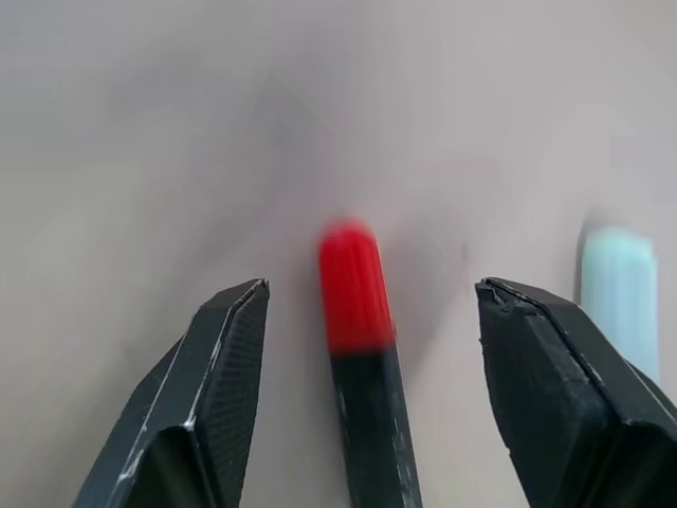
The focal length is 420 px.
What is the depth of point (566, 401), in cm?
6.1
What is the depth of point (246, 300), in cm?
8.4
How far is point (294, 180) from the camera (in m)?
0.121
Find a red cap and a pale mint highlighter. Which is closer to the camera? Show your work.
Red cap: pixel (350, 287), depth ≈ 11.3 cm
Pale mint highlighter: pixel (621, 295), depth ≈ 15.6 cm
Comparison: 11.3 < 15.6
Answer: red cap
